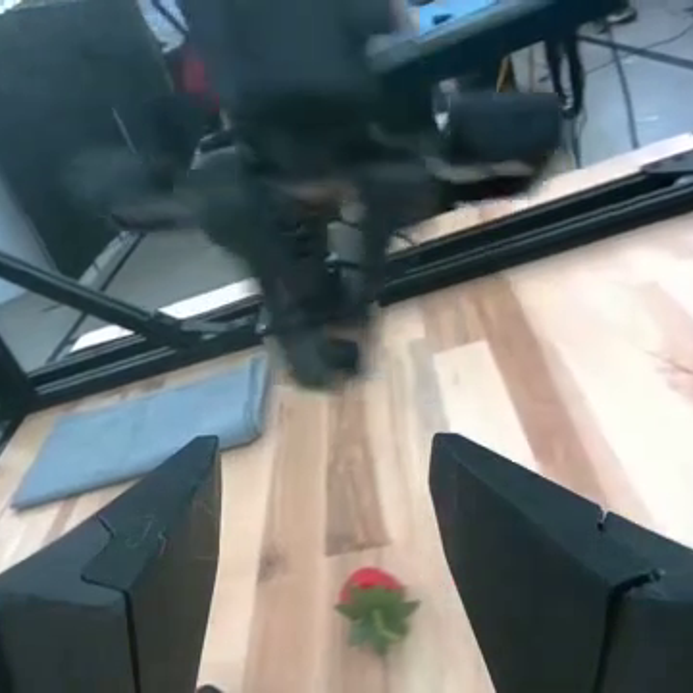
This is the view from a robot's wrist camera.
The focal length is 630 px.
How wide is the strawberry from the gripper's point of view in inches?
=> 1.4 inches.
